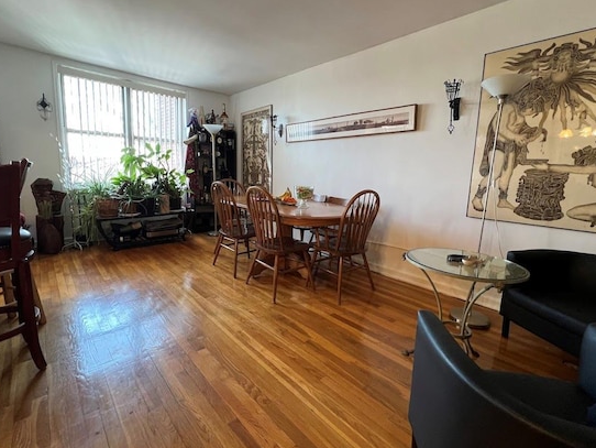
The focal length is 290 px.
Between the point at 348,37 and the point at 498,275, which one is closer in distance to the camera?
the point at 498,275

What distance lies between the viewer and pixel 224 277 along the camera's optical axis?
10.2 feet

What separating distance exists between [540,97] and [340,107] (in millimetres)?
2063

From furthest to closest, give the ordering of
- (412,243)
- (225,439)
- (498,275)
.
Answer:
(412,243)
(498,275)
(225,439)

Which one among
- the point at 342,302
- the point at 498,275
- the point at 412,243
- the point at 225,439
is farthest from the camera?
the point at 412,243

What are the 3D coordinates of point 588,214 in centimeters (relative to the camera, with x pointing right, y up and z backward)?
(213, 8, -208)

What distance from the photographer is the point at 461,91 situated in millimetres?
2613

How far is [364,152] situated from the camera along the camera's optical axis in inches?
136

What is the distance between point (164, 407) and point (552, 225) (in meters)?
2.90

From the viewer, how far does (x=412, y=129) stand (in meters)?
2.96

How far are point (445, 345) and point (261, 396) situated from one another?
1.03 m

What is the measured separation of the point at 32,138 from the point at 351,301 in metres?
4.57

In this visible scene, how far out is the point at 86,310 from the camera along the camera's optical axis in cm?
239

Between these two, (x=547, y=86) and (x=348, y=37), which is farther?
(x=348, y=37)

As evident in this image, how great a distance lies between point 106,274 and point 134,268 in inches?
11.4

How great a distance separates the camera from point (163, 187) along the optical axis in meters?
4.56

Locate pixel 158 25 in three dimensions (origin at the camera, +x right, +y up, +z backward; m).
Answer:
(-1.42, 2.04, -2.88)

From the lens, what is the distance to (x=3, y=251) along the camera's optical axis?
1.56m

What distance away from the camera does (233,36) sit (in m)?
3.07

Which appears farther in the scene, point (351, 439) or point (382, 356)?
point (382, 356)

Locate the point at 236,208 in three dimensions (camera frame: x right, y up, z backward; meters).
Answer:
(-0.63, 0.17, -3.02)

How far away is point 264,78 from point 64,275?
3.75m

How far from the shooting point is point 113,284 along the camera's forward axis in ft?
9.57
